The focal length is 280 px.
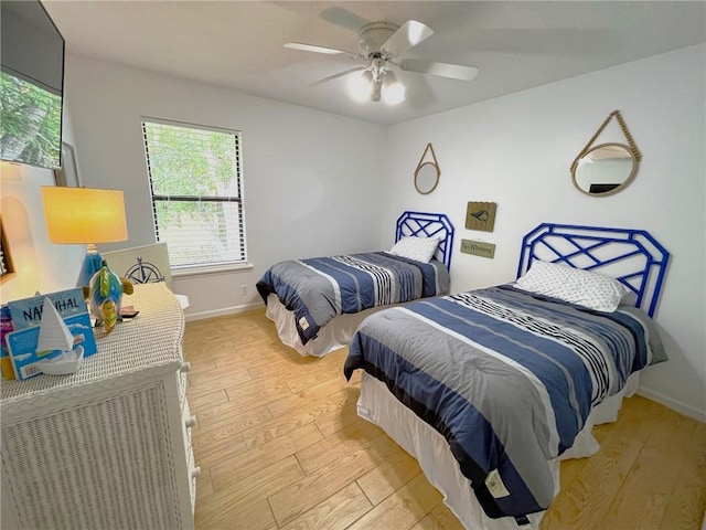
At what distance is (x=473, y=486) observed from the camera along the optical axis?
1.13 meters

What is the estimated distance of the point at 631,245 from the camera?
2.15 metres

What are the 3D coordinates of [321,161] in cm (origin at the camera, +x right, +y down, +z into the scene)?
(-40, -132, 362)

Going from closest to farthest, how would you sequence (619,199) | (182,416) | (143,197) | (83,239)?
(182,416)
(83,239)
(619,199)
(143,197)

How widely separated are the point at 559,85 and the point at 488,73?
0.66m

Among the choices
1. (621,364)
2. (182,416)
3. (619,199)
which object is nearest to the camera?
(182,416)

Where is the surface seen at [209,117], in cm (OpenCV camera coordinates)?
(-145, -149, 286)

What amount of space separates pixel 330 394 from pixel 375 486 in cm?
72

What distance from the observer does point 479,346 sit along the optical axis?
1.47 m

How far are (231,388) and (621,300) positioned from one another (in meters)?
3.01

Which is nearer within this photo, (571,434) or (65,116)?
(571,434)

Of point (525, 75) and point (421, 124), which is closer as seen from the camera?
point (525, 75)

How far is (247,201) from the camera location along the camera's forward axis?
10.5ft

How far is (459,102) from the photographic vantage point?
2.99 metres

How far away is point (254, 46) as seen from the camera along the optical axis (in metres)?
2.02

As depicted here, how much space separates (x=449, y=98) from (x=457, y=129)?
41 cm

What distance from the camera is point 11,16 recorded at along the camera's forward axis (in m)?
0.90

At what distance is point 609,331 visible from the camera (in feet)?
5.61

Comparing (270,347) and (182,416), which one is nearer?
(182,416)

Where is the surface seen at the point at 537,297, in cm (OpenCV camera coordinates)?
(148, 26, 226)

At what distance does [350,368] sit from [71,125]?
9.66ft

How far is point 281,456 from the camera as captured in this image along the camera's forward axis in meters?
1.57

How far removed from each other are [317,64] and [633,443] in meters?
3.37
